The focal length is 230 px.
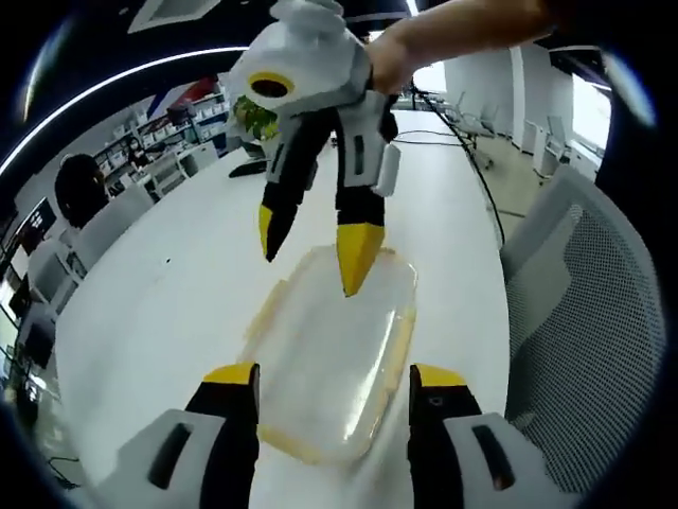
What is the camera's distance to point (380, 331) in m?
0.220

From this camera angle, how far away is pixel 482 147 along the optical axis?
287.9cm

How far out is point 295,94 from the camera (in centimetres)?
10.7

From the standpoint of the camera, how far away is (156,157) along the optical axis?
129.19 inches

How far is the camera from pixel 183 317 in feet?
0.875

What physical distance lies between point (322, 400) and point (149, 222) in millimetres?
838

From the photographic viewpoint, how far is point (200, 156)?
265.3cm

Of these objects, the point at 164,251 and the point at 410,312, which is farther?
the point at 164,251

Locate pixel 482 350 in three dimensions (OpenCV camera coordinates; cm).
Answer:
(15.0, 9.1, 18.1)

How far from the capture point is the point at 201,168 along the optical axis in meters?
2.725

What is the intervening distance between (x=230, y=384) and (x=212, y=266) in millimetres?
312

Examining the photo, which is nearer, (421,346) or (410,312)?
(421,346)

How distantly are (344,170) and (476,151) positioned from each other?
3.713 metres

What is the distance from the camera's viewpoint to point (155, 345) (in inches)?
9.15

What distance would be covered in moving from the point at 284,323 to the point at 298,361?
51mm

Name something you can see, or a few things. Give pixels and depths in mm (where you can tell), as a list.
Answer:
- closed clear plastic container [334,355]
- wide white table [170,308]: 283 mm
- green plant [252,115]: 618 mm
- black cable [486,185]
- grey mesh chair [593,319]

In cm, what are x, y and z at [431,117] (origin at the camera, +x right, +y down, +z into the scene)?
(64.4, -97.3, 118.4)

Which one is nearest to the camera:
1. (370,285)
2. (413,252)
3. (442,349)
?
(442,349)
